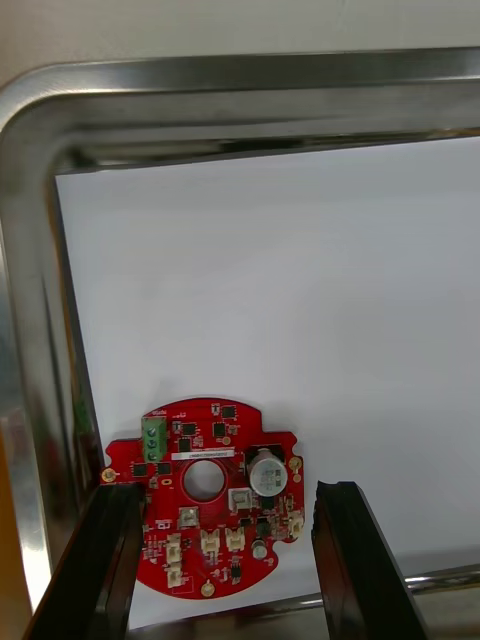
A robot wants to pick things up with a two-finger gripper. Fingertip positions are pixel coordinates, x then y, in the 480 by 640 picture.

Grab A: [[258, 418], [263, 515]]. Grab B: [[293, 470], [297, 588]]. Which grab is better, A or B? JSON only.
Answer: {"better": "A", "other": "finger_hits_object"}

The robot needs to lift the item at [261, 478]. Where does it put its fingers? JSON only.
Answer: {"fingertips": [[223, 482], [304, 450]]}

